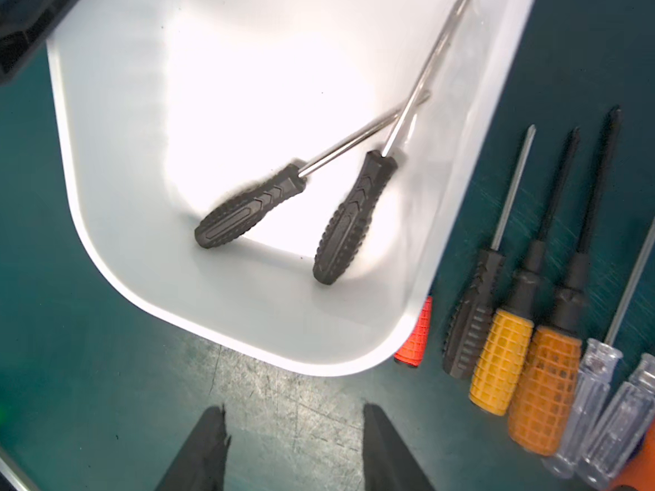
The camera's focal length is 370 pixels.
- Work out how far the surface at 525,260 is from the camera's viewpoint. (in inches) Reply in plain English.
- The z-distance from the camera to the surface at 525,260 is 9.1 in.
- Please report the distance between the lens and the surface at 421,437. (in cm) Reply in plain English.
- The surface at 421,437 sits 25.3 cm from the camera.
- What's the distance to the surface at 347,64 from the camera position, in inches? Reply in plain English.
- The surface at 347,64 lies at roughly 7.7 in from the camera.
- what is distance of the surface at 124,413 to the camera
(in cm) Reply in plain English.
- Measured from the camera, the surface at 124,413 is 28.1 cm away.
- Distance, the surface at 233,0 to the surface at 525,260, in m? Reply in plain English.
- A string stretched from the surface at 233,0 to the surface at 525,260 would measure 0.212 m.
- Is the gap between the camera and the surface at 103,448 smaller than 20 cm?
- no
